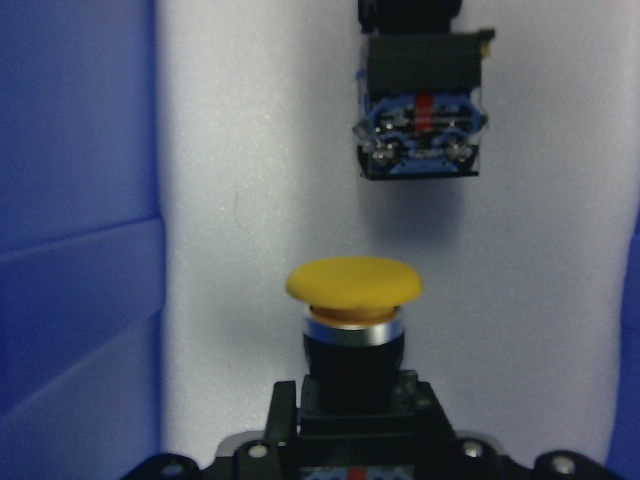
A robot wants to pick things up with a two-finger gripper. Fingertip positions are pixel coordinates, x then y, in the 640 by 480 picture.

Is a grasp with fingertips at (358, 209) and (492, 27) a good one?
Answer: Yes

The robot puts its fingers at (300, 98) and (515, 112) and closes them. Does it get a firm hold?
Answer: Yes

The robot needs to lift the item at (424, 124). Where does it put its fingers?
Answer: [[320, 109], [493, 120]]

